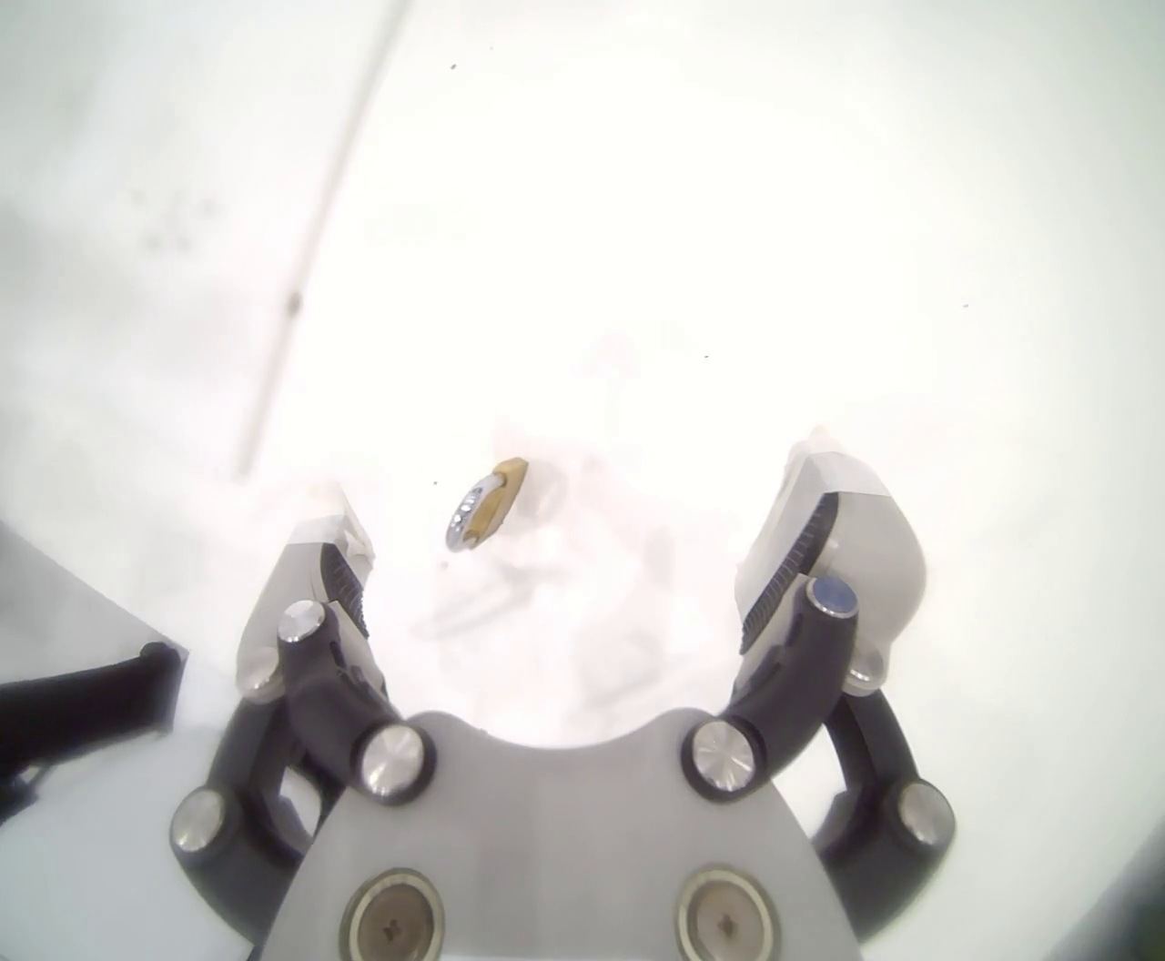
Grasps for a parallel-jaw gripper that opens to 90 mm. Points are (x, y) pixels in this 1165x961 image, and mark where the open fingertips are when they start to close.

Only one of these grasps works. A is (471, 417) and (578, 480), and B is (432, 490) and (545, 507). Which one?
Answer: B

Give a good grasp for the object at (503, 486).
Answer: [[456, 491], [519, 516]]

